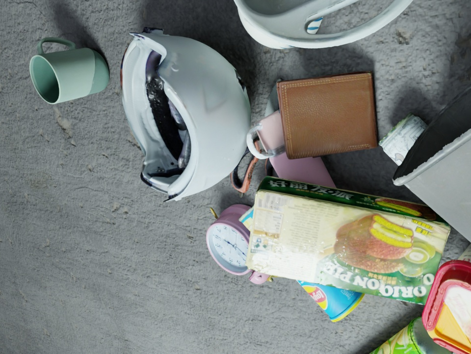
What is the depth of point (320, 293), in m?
0.65
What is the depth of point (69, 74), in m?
0.76
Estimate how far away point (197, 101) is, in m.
0.58
